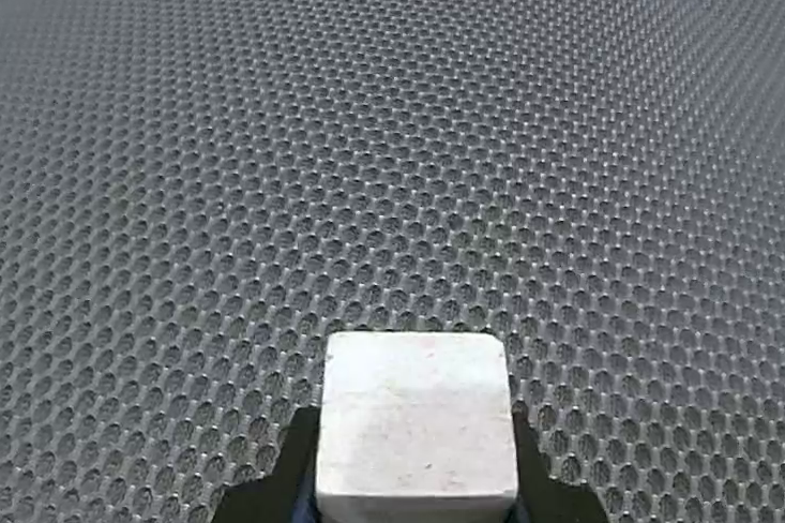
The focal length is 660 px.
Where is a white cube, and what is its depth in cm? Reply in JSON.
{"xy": [414, 441], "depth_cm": 11.0}
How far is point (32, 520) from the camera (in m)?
0.12
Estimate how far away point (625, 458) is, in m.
0.14
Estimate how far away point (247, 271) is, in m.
0.17
